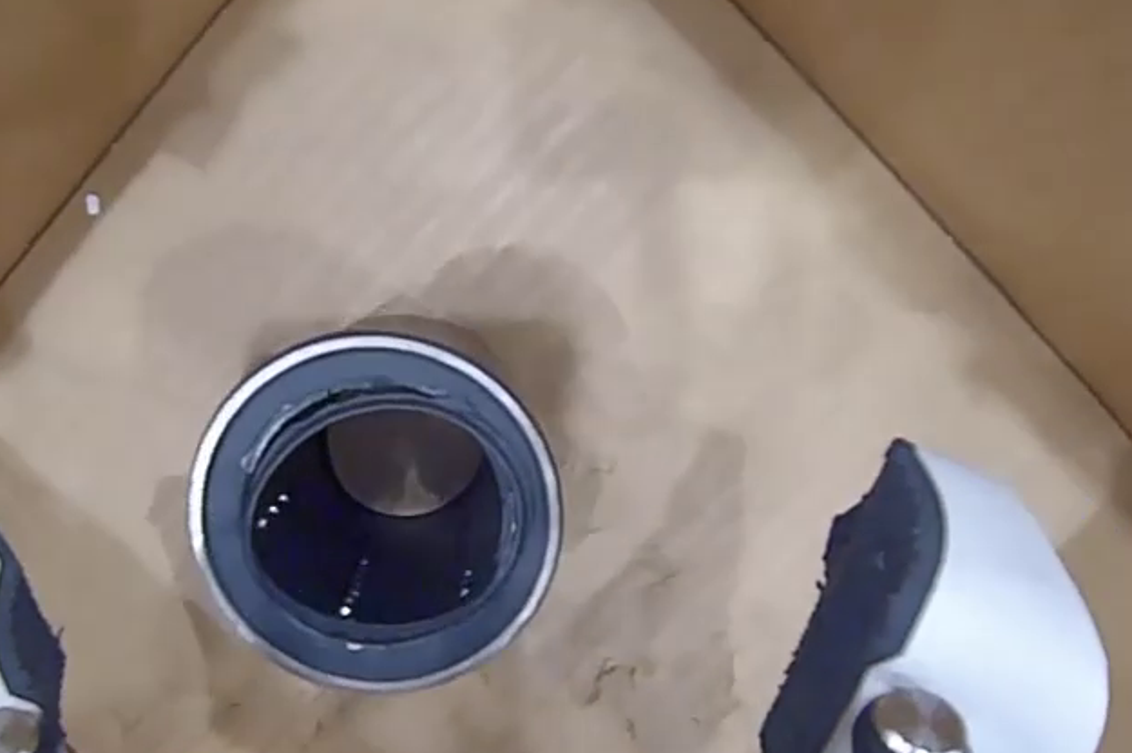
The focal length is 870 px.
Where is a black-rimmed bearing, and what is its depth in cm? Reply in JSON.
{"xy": [368, 495], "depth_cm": 18.2}
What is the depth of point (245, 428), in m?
0.114
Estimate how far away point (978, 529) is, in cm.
8.8
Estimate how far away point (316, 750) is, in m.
0.197
